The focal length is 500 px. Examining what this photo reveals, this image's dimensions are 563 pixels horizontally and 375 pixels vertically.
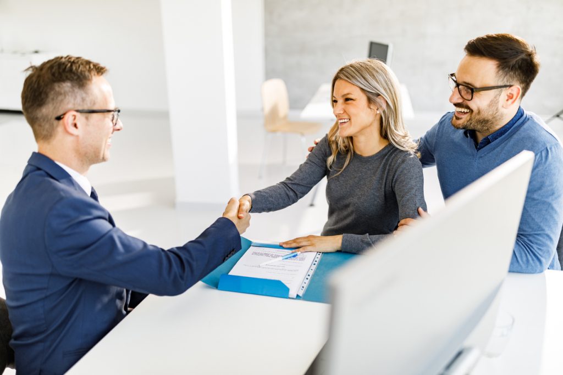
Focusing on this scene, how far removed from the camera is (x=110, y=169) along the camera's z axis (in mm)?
5020

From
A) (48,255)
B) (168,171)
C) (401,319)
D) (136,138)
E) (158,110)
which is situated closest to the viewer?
(401,319)

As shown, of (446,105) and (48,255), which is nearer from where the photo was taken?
(48,255)

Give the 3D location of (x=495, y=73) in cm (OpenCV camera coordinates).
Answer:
(72, -38, 170)

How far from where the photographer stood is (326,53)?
6875mm

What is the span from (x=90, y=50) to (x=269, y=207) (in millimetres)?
6188

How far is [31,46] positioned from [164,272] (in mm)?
7325

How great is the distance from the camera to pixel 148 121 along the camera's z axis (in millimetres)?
6930

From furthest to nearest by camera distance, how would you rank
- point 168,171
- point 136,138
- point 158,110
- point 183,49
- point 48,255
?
1. point 158,110
2. point 136,138
3. point 168,171
4. point 183,49
5. point 48,255

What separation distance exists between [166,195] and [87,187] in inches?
116

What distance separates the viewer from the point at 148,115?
7.21m

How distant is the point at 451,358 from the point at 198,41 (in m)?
3.16

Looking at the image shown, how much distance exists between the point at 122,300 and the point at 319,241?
25.8 inches

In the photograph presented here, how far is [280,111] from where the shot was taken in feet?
15.6

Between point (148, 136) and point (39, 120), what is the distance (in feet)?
16.4

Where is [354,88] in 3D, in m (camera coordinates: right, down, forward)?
(0.27, -0.37, 1.88)

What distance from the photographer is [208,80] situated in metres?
3.68

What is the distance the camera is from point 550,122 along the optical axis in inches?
248

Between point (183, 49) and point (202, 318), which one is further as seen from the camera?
point (183, 49)

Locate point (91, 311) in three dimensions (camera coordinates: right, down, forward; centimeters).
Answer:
(-49, 32, 131)

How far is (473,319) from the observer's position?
0.91 meters

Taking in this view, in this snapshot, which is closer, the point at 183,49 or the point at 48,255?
the point at 48,255

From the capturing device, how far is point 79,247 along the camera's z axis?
3.90 ft
